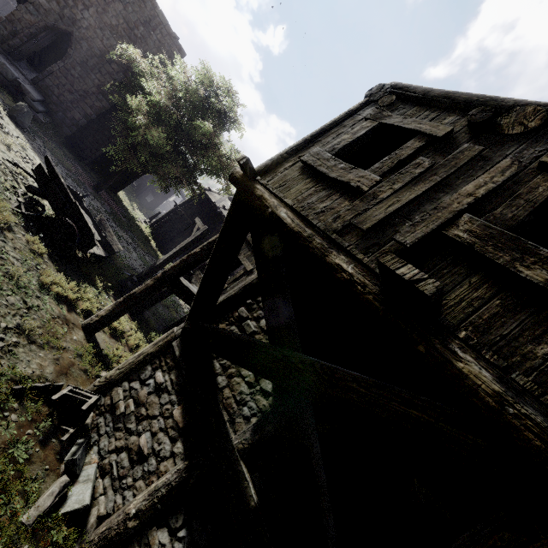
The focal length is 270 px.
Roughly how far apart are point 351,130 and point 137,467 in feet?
20.6

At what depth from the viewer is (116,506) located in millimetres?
4191

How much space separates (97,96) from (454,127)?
23981mm

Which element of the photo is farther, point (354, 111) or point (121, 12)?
point (121, 12)

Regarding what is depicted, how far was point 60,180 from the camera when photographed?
28.1 ft

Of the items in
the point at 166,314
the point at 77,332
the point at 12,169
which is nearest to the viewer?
the point at 77,332

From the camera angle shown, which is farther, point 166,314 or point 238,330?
point 166,314

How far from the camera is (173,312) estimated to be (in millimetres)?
16125

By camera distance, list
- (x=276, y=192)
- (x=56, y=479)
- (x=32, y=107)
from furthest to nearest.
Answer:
(x=32, y=107) → (x=56, y=479) → (x=276, y=192)

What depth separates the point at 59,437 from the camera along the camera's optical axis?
4621 mm

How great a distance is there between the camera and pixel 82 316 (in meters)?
7.57

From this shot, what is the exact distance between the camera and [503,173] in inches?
108

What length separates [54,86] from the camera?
1812 centimetres

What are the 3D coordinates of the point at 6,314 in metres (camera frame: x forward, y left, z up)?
(5.19, 5.07, -0.77)

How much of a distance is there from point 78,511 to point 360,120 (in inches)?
282

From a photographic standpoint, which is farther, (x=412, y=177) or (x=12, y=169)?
(x=12, y=169)

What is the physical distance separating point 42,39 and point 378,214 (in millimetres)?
25900

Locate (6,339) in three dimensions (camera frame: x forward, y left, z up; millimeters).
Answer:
(4844, 4730, -1158)

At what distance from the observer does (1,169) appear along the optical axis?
8.64m

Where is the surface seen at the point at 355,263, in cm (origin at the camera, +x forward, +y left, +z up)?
(262, -78, 10)

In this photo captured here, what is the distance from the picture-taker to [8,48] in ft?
54.5

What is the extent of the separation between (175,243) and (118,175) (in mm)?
7395

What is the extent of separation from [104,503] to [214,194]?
24.8 meters
